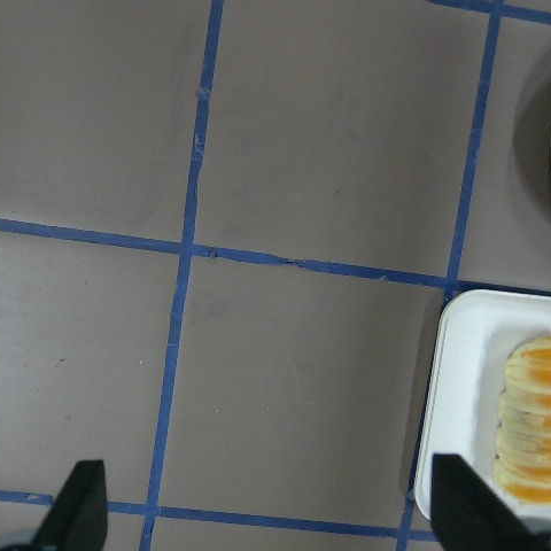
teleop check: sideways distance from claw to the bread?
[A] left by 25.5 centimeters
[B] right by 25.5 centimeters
[B] right by 25.5 centimeters
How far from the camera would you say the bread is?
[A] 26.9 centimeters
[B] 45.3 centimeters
[B] 45.3 centimeters
